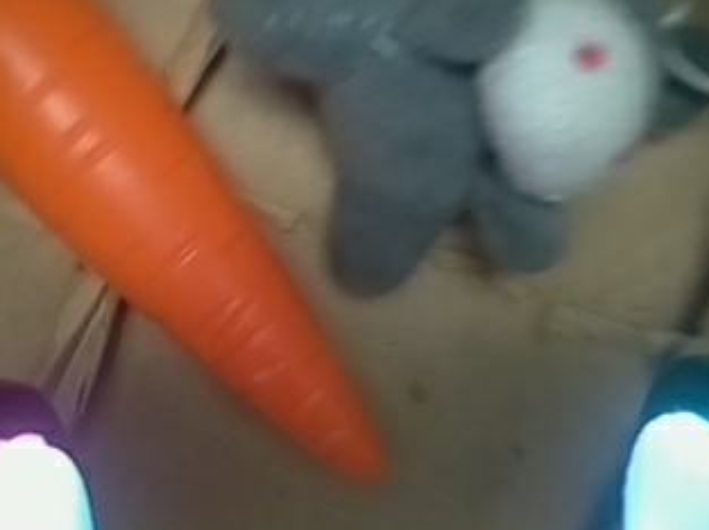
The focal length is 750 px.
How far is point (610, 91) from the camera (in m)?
0.095
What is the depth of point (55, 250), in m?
0.127
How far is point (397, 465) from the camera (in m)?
0.139
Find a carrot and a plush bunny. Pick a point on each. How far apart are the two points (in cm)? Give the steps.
Carrot: at (132, 200), depth ≈ 10.6 cm
Plush bunny: at (488, 91), depth ≈ 10.1 cm
Difference across the image ≈ 5.1 cm
Depth difference = 10.6 - 10.1 = 0.5 cm
Straight-line distance = √(difference across the image² + depth difference²) = √(5.1² + 0.5²) = 5.1 cm
